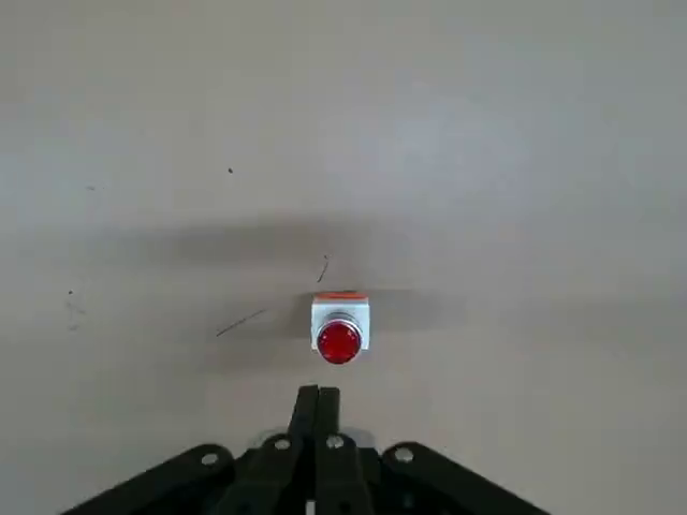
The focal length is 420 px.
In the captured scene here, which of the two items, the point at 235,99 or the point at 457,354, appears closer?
the point at 235,99

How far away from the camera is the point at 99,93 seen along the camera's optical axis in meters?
0.293

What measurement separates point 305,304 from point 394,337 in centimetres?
7.1

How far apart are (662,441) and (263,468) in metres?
0.358

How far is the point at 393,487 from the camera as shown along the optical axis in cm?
9.9

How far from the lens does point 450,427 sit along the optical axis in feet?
1.057

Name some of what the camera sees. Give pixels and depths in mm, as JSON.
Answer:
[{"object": "red button switch", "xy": [340, 329], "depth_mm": 236}]

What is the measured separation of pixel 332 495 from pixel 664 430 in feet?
1.165

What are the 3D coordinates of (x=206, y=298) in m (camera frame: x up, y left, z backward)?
(-0.030, 0.104, -0.312)

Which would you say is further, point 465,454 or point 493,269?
point 465,454

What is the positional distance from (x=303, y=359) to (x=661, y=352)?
270mm

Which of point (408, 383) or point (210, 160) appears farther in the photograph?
point (408, 383)

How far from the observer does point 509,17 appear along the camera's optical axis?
280 millimetres

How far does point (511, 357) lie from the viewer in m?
0.313

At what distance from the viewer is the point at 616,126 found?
0.288 meters

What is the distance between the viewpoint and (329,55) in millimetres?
286

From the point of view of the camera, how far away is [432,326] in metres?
0.311

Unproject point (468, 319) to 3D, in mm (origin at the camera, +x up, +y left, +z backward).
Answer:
(-45, -92, -310)
